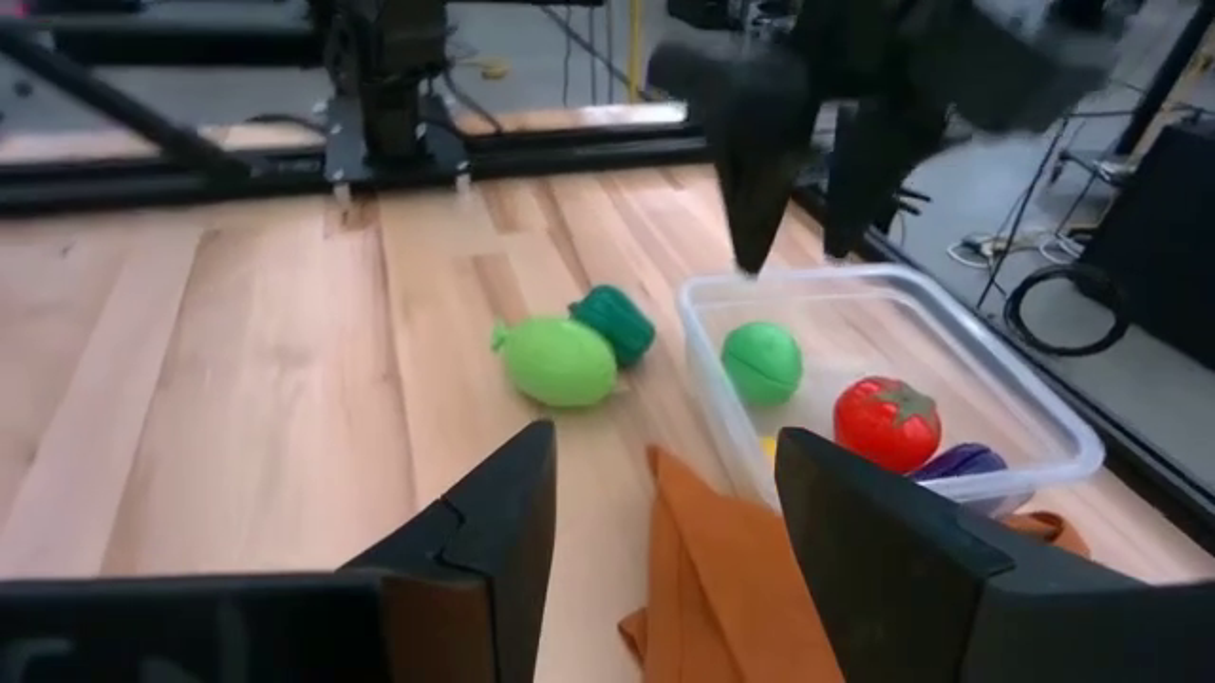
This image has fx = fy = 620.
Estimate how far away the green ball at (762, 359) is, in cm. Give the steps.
True size ≈ 4.8 cm
Opposite edges: (762, 323), (762, 405)
Size in the image = 405 - 323 = 82 px
Distance from the camera = focal length × true size / size in the image = 620 × 4.8 / 82 = 36.3 cm
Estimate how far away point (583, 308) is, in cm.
39.3
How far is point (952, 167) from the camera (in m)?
2.952
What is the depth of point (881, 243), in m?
0.524
